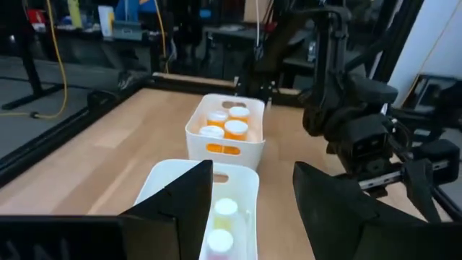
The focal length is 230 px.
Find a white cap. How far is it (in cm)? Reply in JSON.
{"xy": [220, 240], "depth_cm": 26.2}
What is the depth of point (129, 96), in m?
0.700
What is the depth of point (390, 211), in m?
0.062
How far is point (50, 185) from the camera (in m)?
0.365
